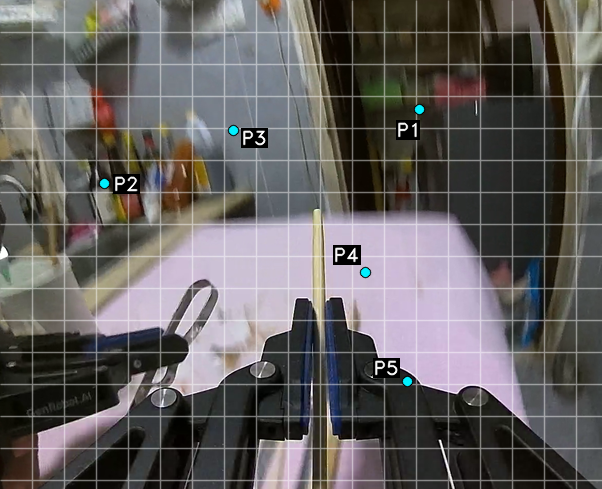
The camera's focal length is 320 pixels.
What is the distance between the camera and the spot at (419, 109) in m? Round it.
1.75 meters.
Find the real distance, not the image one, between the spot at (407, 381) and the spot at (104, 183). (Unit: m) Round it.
0.98 meters.
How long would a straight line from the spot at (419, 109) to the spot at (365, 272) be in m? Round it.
1.77 meters.
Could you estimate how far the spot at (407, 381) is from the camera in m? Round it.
0.07 meters.
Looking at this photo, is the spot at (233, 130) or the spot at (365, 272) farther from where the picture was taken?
The spot at (233, 130).
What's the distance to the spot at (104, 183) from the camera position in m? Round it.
0.81 meters.
